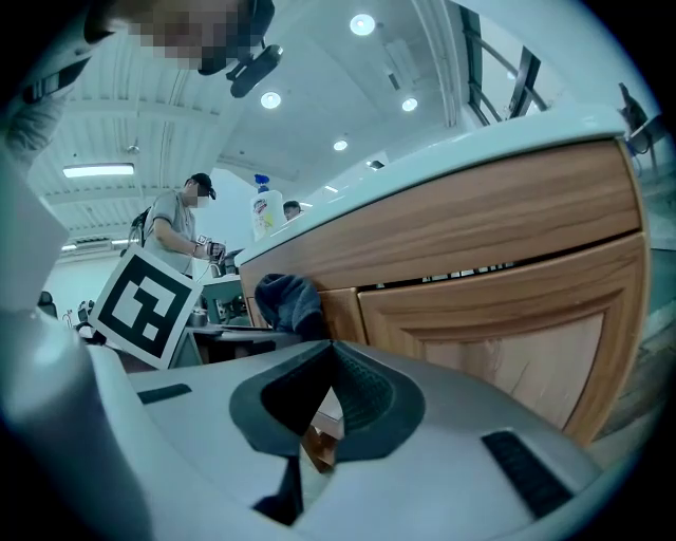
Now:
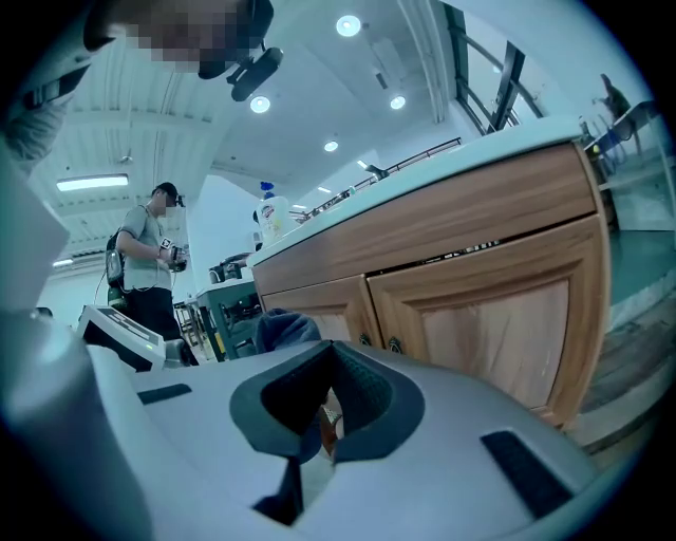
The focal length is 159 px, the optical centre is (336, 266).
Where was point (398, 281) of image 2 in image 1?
[397, 302]
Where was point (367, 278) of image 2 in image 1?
[358, 293]
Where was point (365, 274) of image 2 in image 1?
[357, 288]
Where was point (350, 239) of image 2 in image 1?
[339, 243]
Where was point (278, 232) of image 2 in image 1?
[269, 230]
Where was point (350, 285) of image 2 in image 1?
[338, 300]
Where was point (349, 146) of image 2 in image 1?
[359, 146]
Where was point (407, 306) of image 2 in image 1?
[406, 335]
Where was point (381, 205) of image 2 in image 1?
[381, 201]
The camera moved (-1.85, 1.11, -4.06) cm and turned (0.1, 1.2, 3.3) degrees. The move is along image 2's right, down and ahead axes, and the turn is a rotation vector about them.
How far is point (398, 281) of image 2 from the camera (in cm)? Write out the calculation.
Same point in image 1: (397, 302)
Lens distortion: small
With the camera's turn undone = (397, 302) rotated by (-0.1, -1.2, -3.3) degrees = (395, 299)
Disparity in y = 299 - 281 = 18 px
Pixels from centre = 299 - 266 = 33 px
Depth = (focal length * move down - pixels from centre * move ahead) / disparity = (159 * 1.11 - 33 * (-4.06)) / 18 = (176.49 - (-133.98)) / 18 = 310.47 / 18 = 17.2 cm
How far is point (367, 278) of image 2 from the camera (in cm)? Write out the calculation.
Same point in image 1: (358, 293)
Lens distortion: small
With the camera's turn undone = (358, 293) rotated by (-0.1, -1.2, -3.3) degrees = (356, 292)
Disparity in y = 292 - 278 = 14 px
Pixels from centre = 292 - 266 = 26 px
Depth = (focal length * move down - pixels from centre * move ahead) / disparity = (159 * 1.11 - 26 * (-4.06)) / 14 = (176.49 - (-105.56)) / 14 = 282.05 / 14 = 20.1 cm
